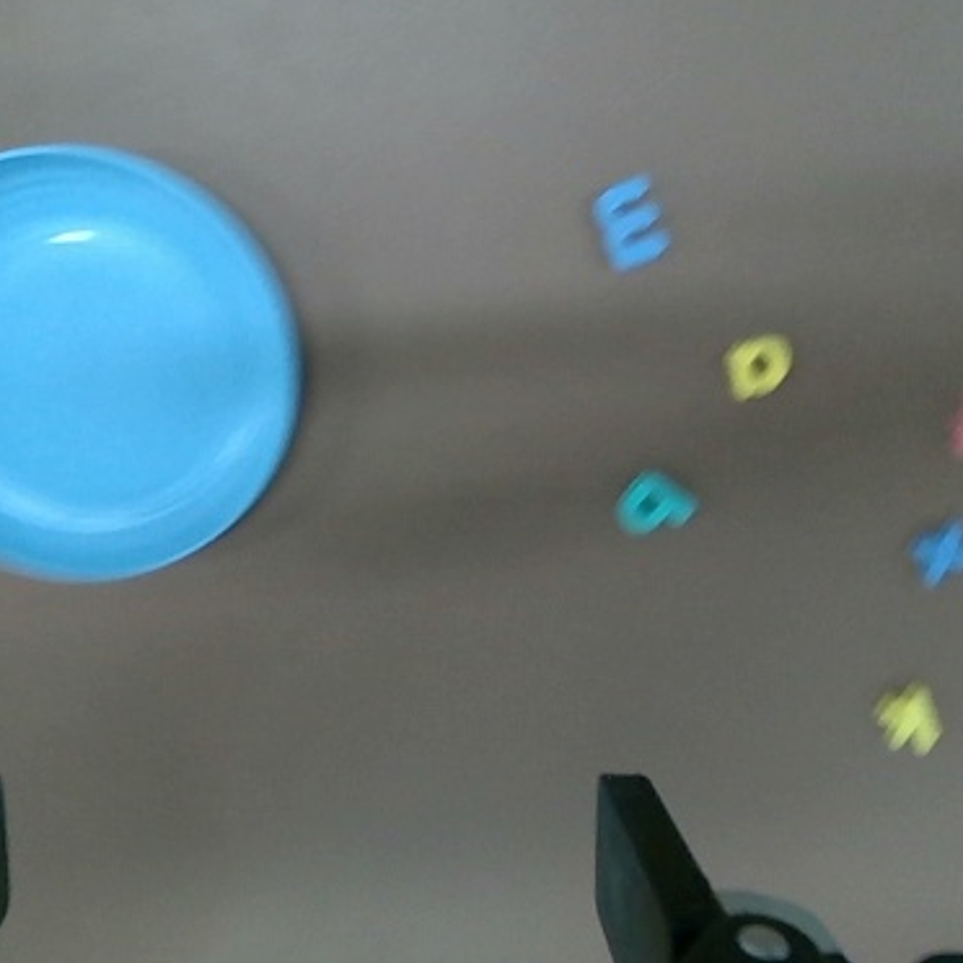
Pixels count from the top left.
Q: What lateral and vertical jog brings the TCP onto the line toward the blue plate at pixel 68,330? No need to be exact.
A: 5 in left, then 3 in up.
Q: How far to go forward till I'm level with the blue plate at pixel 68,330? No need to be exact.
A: 12 in.
